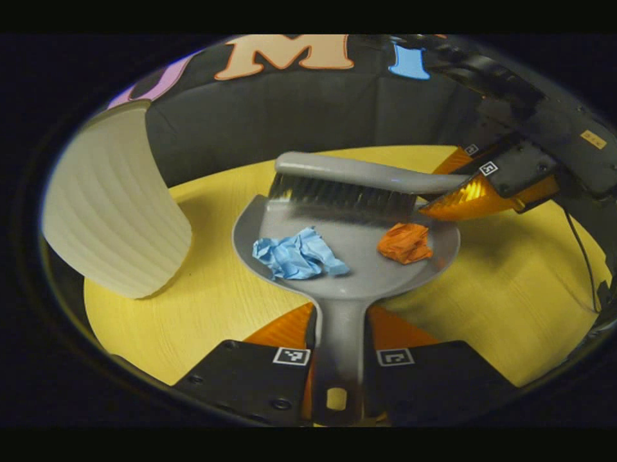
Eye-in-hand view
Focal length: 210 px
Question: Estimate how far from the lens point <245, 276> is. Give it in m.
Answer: 0.20

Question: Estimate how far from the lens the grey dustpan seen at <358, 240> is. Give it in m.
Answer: 0.18

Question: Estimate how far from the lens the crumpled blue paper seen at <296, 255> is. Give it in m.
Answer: 0.17

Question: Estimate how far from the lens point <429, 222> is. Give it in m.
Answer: 0.17

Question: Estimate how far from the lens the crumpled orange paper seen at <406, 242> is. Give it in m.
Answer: 0.16

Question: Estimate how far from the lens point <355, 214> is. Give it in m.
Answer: 0.19

